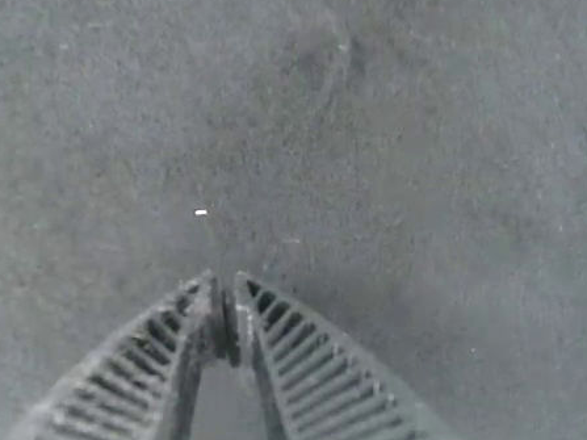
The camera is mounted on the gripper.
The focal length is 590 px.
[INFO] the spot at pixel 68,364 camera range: 13.6 cm
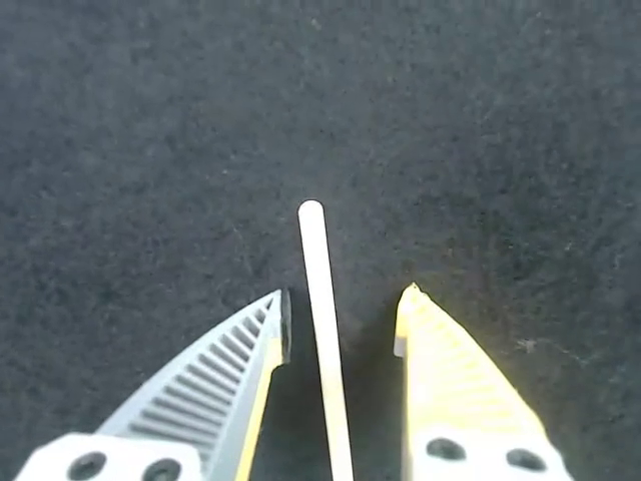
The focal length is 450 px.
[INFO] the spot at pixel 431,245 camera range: 11.4 cm
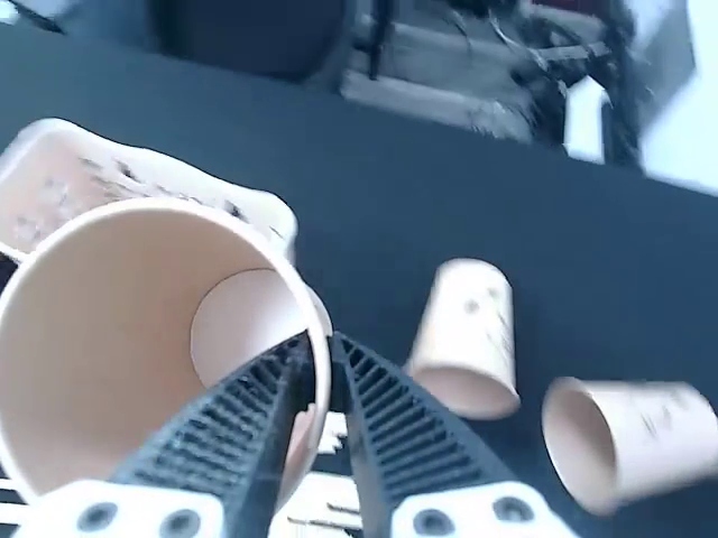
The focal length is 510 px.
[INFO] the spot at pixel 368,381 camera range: 11.3 cm
